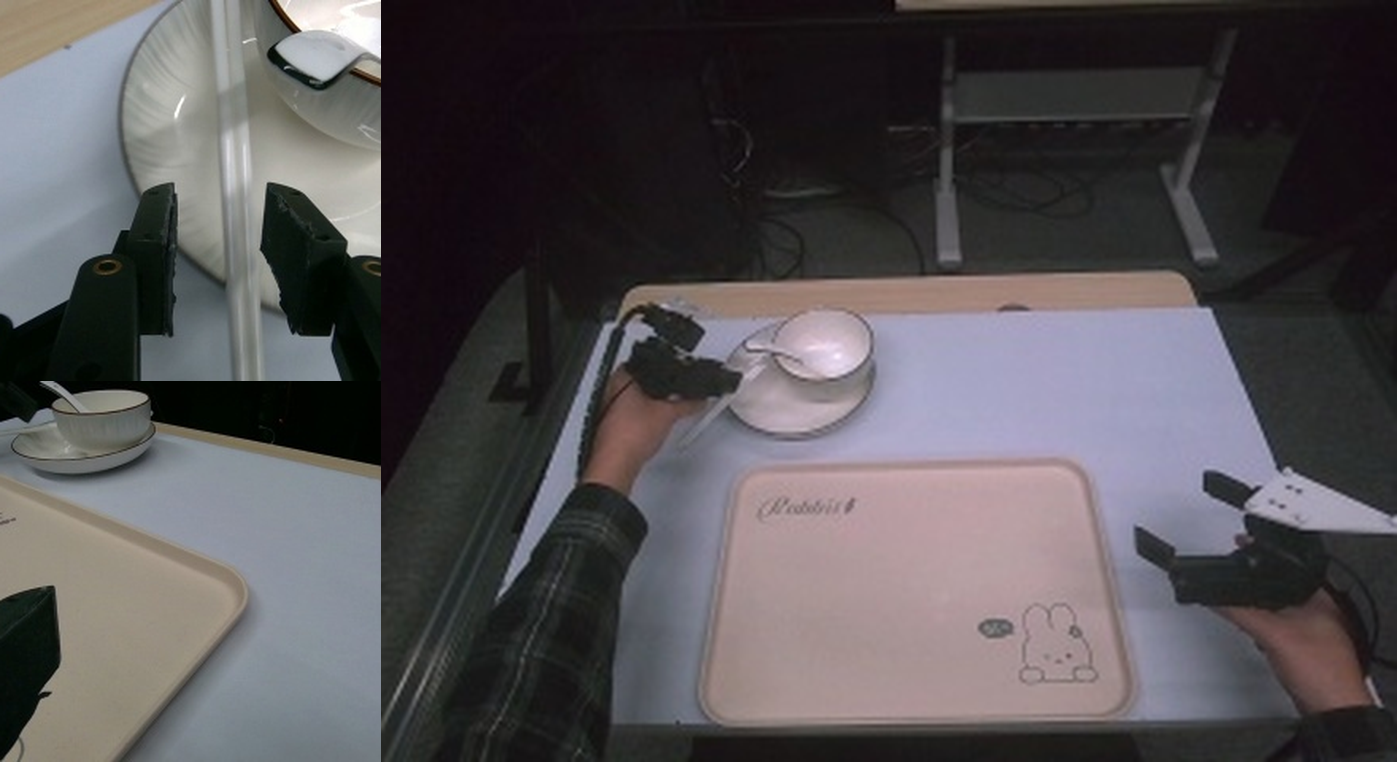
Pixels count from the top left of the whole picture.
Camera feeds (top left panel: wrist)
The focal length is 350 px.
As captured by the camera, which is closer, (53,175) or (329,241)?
(329,241)

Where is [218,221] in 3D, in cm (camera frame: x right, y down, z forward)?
(1.2, 1.3, 14.7)

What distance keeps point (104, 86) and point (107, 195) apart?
2.57 inches

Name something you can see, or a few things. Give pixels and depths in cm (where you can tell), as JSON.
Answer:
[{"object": "thin clear rod", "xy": [235, 197]}, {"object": "white spoon", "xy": [321, 56], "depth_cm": 8.3}]

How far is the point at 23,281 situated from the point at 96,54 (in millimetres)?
130

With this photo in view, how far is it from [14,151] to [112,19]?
0.12m

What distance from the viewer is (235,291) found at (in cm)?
12.2

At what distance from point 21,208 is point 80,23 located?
0.458 ft

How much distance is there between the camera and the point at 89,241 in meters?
0.16

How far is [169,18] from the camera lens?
16.8cm

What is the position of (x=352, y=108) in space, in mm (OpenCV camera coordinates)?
(53, -27, 112)

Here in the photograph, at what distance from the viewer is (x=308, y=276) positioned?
7.7 cm

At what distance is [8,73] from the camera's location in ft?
0.65

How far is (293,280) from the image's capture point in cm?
8.4

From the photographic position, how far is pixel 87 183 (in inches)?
6.73

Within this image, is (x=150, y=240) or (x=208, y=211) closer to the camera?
(x=150, y=240)

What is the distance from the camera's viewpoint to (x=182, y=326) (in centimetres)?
14.7
